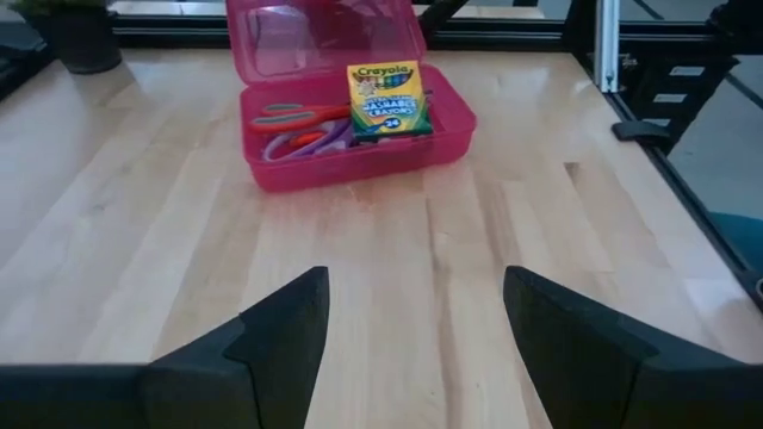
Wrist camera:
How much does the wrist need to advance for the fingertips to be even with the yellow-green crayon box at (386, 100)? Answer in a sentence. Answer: To be level with the yellow-green crayon box at (386, 100), the gripper must still advance 28.4 centimeters.
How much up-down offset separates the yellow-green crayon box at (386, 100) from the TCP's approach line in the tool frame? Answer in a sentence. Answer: The tool-frame vertical offset from the gripper line to the yellow-green crayon box at (386, 100) comes out to 3.5 centimeters up.
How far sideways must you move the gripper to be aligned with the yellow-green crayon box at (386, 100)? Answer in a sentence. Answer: Taken left-right from the claw, the yellow-green crayon box at (386, 100) is located 0.9 centimeters left.
